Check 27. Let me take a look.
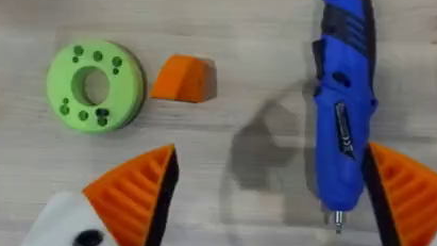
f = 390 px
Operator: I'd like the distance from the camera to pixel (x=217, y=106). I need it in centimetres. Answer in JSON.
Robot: {"result_cm": 38.2}
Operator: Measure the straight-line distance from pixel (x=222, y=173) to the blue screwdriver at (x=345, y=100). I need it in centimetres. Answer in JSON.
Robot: {"result_cm": 13.8}
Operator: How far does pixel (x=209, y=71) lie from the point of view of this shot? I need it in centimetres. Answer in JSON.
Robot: {"result_cm": 38.2}
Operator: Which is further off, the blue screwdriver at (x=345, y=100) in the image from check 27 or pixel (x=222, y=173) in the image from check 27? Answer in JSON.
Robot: {"result": "pixel (x=222, y=173) in the image from check 27"}
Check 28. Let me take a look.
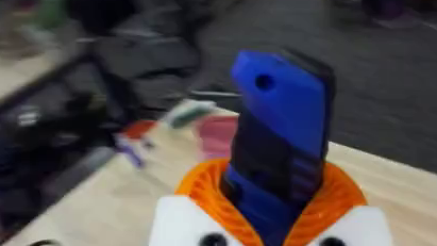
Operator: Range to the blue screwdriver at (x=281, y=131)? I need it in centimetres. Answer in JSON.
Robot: {"result_cm": 16.0}
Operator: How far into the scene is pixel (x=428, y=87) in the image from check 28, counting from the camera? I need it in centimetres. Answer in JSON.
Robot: {"result_cm": 213.0}
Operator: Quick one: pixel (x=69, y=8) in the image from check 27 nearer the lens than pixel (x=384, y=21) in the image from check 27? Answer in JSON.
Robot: {"result": false}
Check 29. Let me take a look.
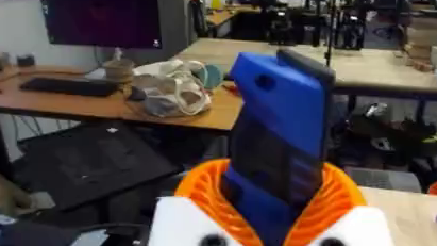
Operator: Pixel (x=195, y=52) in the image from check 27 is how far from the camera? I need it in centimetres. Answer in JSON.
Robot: {"result_cm": 38.4}
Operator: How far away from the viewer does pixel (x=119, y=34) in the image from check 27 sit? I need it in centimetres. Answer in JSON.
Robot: {"result_cm": 39.8}
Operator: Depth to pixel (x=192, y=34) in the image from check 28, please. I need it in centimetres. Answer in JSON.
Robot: {"result_cm": 204.1}
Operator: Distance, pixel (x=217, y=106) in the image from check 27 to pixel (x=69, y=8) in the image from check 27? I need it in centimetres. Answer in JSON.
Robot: {"result_cm": 17.5}
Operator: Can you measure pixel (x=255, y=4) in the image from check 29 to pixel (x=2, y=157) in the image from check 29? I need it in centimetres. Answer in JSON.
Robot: {"result_cm": 219.7}
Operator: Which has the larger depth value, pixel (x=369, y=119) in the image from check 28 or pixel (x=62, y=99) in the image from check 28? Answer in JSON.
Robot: {"result": "pixel (x=62, y=99) in the image from check 28"}
